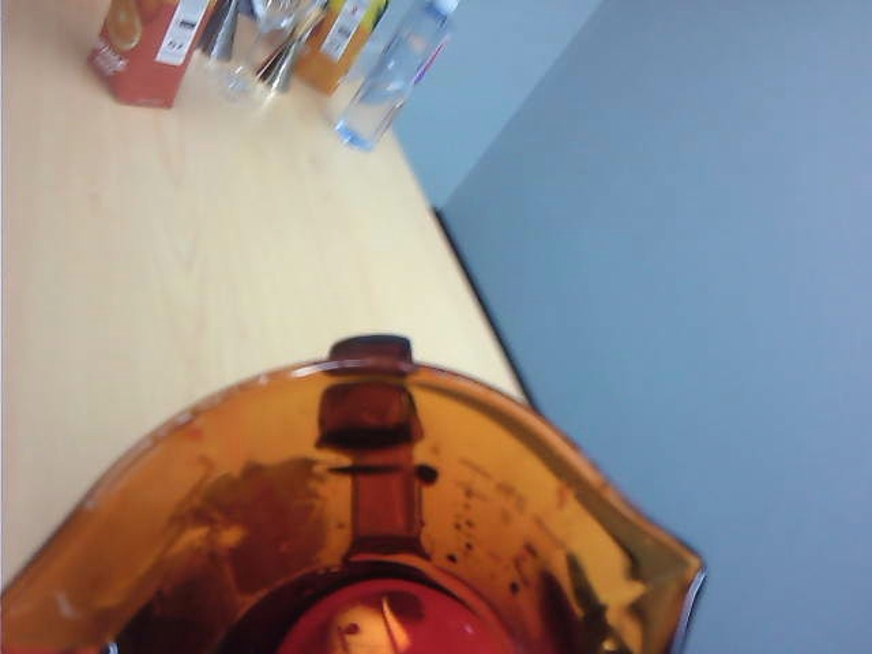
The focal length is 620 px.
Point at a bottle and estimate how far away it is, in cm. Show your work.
Position in the image: (423, 37)
Edges: (380, 57), (417, 82)
Span in the image = √((417 − 380)² + (82 − 57)²) = 45 px
Physical span ≈ 5.9 cm
Depth = focal length × physical span / span in the image = 620 × 5.9 / 45 = 81.3 cm
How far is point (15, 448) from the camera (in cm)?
34.9
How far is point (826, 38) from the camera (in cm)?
163.6
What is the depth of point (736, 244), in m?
1.66
